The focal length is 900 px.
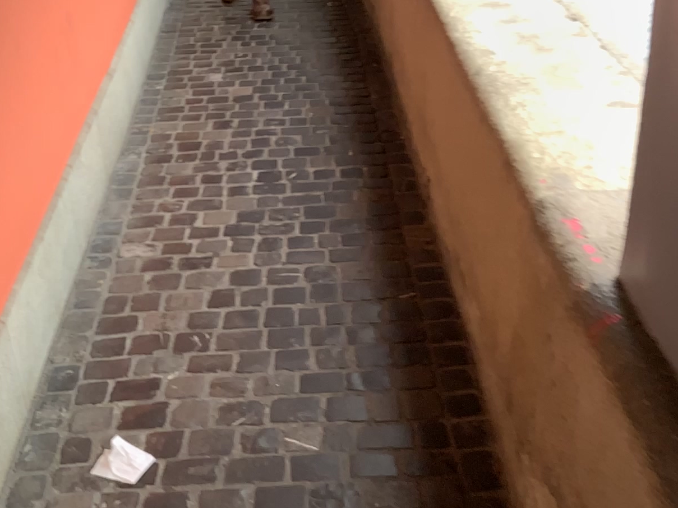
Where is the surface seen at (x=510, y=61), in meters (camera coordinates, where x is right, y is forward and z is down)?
(0.42, 2.17, -0.47)

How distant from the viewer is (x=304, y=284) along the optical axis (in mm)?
2562

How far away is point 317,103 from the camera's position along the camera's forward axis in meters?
3.76

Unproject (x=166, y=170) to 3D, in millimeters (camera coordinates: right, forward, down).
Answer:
(-629, 3263, -303)

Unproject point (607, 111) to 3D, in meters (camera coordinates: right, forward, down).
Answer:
(0.57, 1.89, -0.30)

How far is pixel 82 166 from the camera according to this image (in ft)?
9.48

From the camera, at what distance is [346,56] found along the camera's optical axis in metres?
4.24

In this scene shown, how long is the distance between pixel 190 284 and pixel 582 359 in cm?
152

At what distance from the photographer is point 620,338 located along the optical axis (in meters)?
1.22

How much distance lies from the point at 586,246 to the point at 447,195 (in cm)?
96

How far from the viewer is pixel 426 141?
277 centimetres

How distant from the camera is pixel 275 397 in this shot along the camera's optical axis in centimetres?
213

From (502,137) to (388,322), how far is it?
728 millimetres

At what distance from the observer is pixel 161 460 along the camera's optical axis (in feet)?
6.43

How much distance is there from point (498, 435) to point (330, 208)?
1212 mm

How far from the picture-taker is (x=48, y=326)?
7.62ft

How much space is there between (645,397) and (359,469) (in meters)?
0.91

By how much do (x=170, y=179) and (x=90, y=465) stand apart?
1.44 meters
